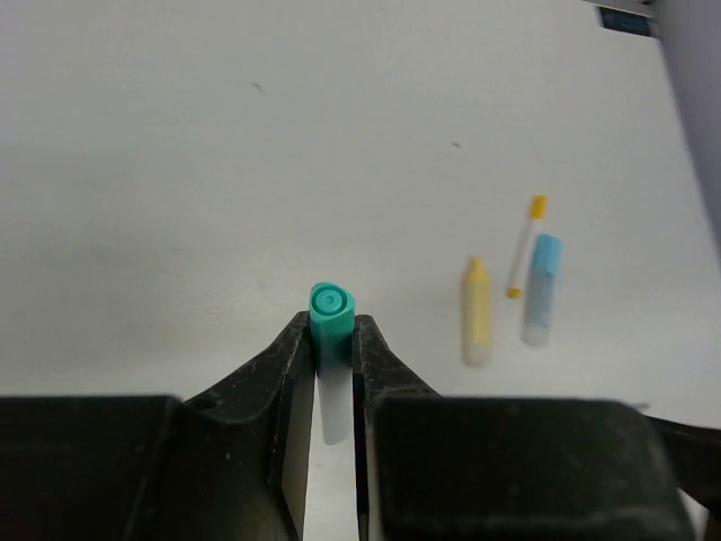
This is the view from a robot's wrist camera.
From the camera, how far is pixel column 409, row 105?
Approximately 44.8 cm.

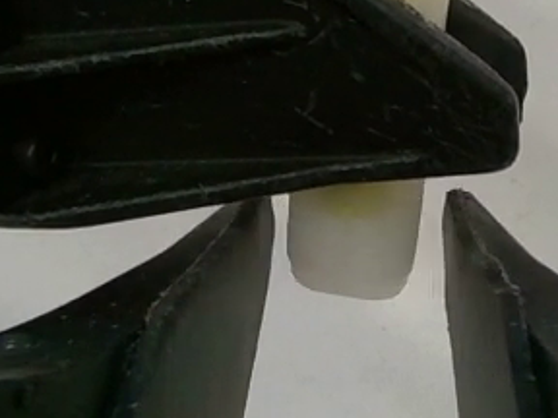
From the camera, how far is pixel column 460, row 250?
Approximately 11.1 cm.

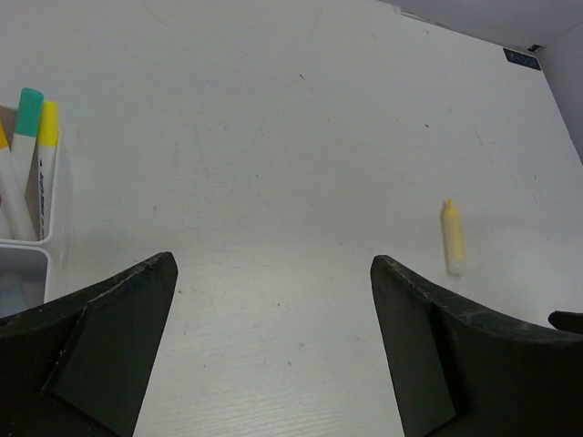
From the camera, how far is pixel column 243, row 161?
Approximately 38.7 cm.

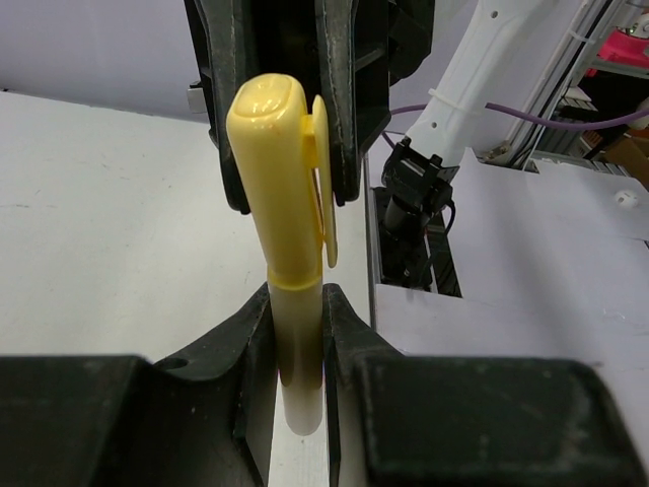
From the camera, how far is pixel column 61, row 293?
Approximately 44.1 cm.

